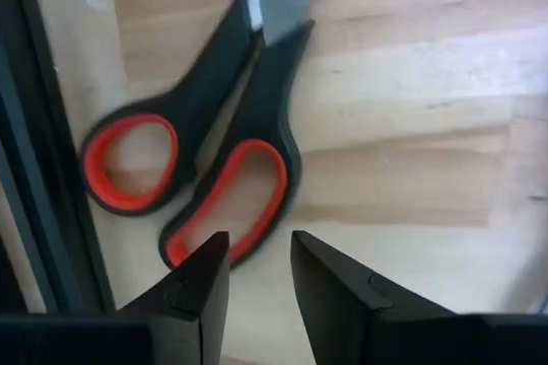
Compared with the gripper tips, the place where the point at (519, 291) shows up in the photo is lower.
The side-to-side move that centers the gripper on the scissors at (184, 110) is 27 mm left.
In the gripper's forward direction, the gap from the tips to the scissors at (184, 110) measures 20 mm.
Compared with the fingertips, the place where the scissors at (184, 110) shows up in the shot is higher.
